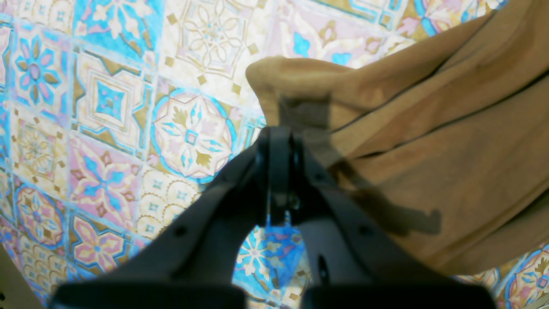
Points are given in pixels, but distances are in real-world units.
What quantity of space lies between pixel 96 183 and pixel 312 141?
243 millimetres

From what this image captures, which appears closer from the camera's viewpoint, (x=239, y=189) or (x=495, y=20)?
(x=239, y=189)

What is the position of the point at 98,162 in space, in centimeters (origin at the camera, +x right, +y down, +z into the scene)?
(-19.2, 0.6, 24.5)

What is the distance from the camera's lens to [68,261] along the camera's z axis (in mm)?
298

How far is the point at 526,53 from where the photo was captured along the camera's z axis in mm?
139

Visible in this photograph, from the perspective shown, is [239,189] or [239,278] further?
[239,278]

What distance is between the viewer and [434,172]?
0.16m

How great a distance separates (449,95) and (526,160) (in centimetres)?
7.0

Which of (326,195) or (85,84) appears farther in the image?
(85,84)

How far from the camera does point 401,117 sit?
14.8cm

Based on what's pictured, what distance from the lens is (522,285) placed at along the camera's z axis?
0.20m

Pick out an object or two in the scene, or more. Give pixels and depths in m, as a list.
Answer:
- counter (107, 128): 0.232 m
- t-shirt (429, 149): 0.155 m

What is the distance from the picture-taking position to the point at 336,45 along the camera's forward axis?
0.582 feet

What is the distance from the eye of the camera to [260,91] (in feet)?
0.60

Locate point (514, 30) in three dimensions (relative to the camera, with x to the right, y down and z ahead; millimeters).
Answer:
(136, -73, 131)

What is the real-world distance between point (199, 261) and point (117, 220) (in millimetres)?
264

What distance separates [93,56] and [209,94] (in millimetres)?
118

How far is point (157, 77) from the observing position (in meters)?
0.21
